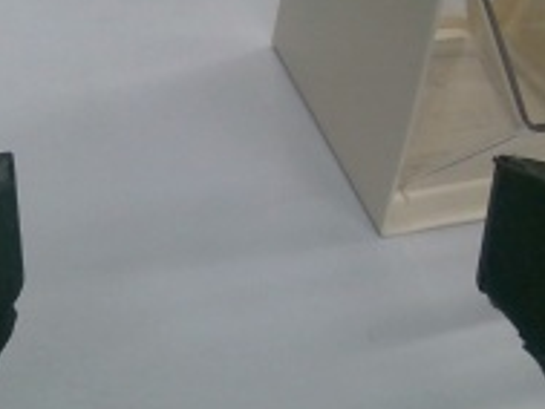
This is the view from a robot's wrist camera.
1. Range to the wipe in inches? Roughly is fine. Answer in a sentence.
I can't spot any wipe.
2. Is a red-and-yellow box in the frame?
No.
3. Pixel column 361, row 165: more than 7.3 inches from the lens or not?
Yes.
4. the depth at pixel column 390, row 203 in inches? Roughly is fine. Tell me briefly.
9 inches.
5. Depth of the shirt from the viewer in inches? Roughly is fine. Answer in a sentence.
The camera can't see the shirt from here.
